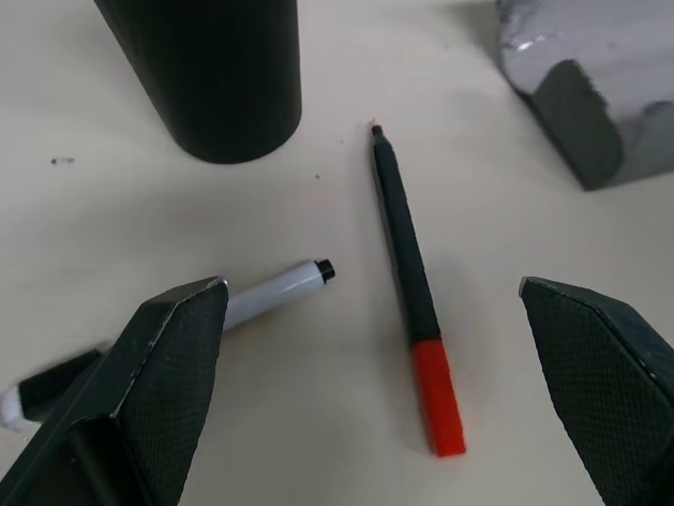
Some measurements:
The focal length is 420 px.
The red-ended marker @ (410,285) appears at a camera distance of 14.5 centimeters.
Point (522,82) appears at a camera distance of 20.3 centimeters.
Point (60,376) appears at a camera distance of 12.1 centimeters.
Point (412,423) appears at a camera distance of 12.9 centimeters.
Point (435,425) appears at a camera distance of 12.3 centimeters.
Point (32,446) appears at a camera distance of 5.3 centimeters.
